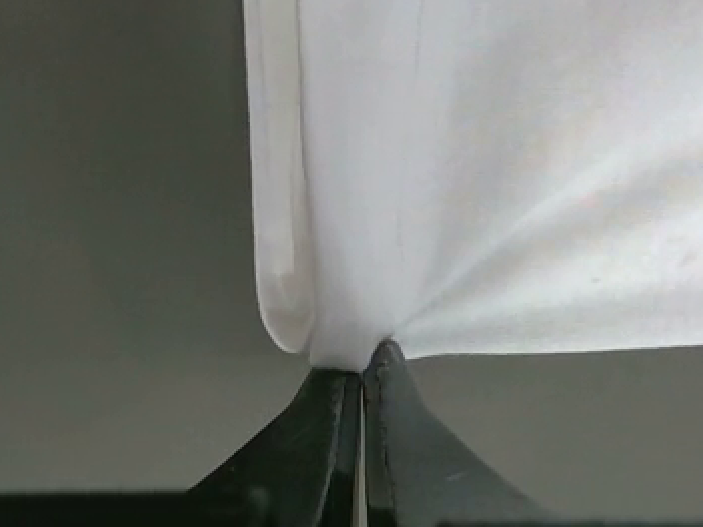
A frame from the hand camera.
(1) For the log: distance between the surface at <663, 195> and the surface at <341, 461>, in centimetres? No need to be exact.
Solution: approximately 9 cm
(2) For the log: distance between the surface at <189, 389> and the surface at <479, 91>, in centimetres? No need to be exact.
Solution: approximately 8 cm
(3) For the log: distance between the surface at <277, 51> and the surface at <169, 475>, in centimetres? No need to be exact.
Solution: approximately 10 cm
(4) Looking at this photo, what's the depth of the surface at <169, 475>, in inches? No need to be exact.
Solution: approximately 7 in
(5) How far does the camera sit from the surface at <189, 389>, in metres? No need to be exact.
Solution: approximately 0.16 m
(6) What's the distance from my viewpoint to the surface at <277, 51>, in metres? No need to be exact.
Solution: approximately 0.12 m
